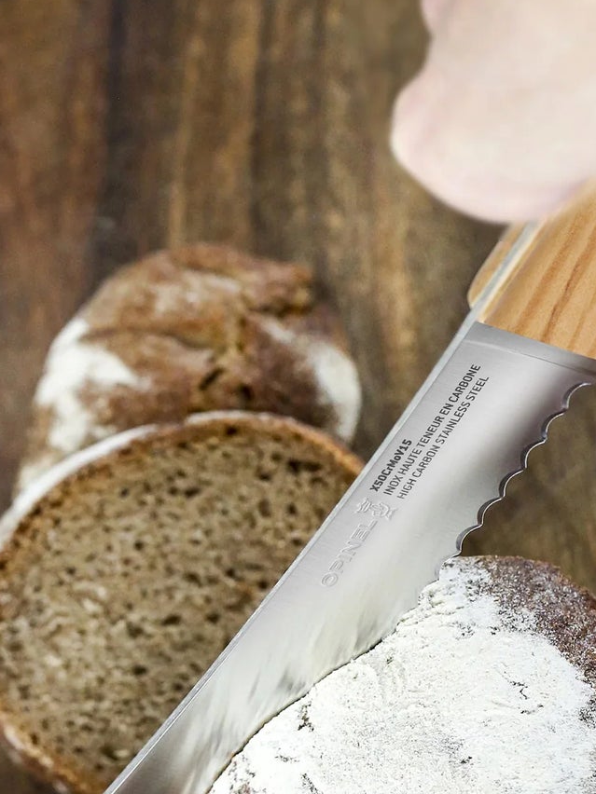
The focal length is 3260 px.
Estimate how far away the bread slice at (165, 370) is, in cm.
63.9
